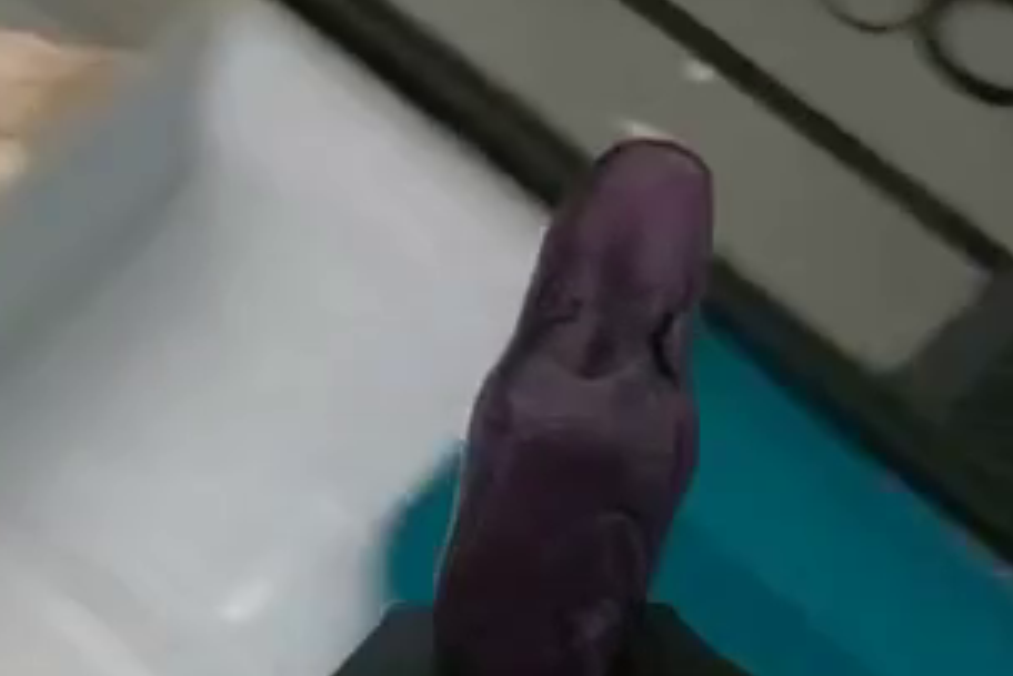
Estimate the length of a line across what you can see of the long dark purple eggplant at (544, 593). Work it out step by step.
Actual size ≈ 1.8 cm
Edge pixels: (439, 587), (645, 600)
Apparent size = √((645 − 439)² + (600 − 587)²) = 206 px
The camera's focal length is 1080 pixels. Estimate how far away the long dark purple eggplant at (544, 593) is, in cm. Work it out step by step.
Depth = focal length × actual size ÷ apparent size = 1080 × 1.8 ÷ 206 = 9.4 cm
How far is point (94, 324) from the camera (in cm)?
34.8
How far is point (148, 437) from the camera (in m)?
0.336
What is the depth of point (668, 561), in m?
0.357
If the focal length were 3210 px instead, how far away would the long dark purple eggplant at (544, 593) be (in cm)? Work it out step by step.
Depth = focal length × actual size ÷ apparent size = 3210 × 1.8 ÷ 206 = 28.0 cm
